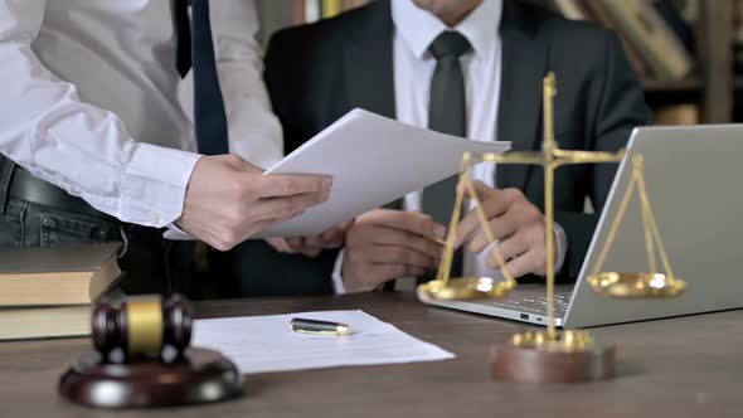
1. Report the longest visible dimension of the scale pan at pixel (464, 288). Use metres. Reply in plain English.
Estimated 0.07 metres.
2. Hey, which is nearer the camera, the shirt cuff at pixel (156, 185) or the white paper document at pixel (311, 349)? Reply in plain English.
The white paper document is closer.
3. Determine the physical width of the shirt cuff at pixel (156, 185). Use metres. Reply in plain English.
About 0.06 metres across.
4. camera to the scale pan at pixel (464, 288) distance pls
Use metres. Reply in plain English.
1.29 metres, roughly.
